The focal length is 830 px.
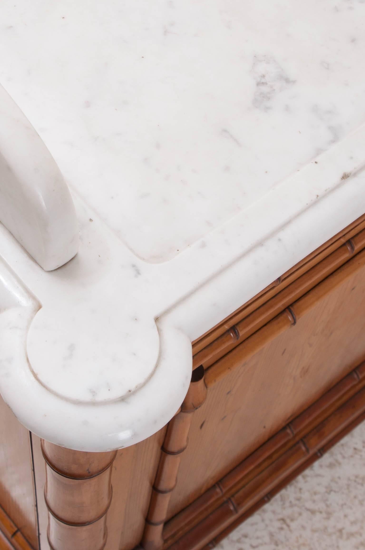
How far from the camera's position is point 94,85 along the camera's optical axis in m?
0.61

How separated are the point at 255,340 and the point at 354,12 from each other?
0.29 m

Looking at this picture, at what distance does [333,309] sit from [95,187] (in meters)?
0.37

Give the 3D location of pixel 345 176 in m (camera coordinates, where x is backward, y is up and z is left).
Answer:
(-0.60, 0.07, -0.12)

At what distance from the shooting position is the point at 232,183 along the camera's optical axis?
0.58 m

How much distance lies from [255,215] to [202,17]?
0.63ft

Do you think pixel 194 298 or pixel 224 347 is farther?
pixel 224 347

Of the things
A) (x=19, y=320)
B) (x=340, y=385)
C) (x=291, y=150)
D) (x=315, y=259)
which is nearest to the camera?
(x=19, y=320)

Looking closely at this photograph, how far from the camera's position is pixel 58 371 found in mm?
490

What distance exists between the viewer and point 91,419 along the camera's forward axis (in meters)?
0.48

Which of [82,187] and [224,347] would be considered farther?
[224,347]

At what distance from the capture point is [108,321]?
512 mm

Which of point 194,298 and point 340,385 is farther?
point 340,385

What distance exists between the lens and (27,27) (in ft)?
2.07

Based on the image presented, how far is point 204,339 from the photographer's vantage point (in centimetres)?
65

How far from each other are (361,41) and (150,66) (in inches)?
6.8

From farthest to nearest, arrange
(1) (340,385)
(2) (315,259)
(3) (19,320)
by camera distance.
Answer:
(1) (340,385), (2) (315,259), (3) (19,320)

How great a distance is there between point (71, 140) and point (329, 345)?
49 cm

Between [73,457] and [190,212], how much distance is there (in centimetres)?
19

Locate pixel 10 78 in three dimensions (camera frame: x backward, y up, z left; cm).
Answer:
(-60, 15, 13)

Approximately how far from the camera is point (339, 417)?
3.95 ft

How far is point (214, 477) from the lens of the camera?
3.52 ft

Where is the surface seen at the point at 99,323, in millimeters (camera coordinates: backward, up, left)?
(-510, -29, 51)
